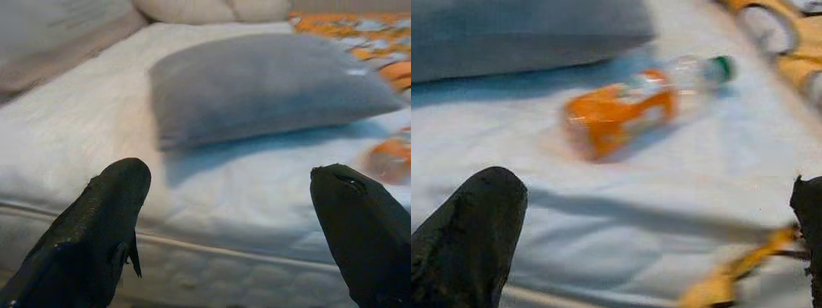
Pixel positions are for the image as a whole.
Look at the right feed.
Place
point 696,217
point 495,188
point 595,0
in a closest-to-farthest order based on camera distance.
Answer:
1. point 495,188
2. point 696,217
3. point 595,0

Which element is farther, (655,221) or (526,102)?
(526,102)

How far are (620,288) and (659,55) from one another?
0.29 meters

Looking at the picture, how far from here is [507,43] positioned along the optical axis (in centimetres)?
42.7

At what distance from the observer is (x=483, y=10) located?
401 mm

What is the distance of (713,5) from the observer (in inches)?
24.39

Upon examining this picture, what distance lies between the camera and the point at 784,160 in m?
0.37

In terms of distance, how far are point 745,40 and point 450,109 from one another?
1.196 ft

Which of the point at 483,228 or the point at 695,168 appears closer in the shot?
the point at 483,228

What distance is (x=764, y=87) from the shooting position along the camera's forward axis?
17.96 inches

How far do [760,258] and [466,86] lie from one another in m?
0.36

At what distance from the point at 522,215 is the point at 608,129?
10.45 inches

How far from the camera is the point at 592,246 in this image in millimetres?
358

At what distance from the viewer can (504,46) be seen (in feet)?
1.41

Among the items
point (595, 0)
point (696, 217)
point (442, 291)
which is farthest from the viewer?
point (595, 0)

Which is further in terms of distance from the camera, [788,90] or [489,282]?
[788,90]

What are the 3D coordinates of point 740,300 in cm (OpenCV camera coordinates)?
(9.0, 10.7, 30.4)

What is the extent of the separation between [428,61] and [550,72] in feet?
0.43

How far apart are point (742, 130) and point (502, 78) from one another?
0.909 feet

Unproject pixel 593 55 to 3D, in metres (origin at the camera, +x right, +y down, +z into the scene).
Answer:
(-0.025, -0.103, 0.445)

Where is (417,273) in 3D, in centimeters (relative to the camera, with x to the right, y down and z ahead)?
(-2.9, 1.8, 6.2)

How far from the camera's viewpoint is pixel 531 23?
0.41 meters

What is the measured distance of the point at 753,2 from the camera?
1.732ft
